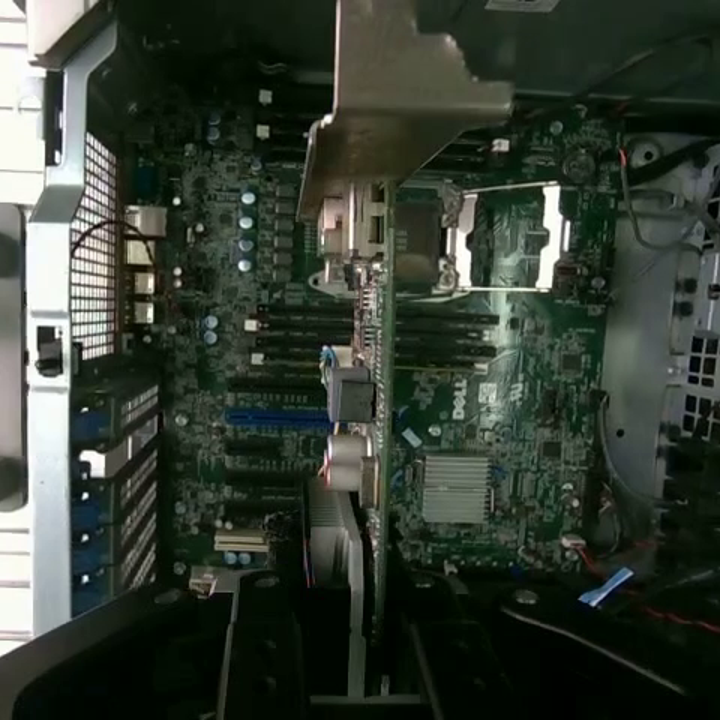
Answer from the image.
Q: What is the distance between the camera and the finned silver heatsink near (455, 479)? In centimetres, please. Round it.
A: 38 cm.
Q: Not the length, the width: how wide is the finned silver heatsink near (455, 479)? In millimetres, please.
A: 43 mm.
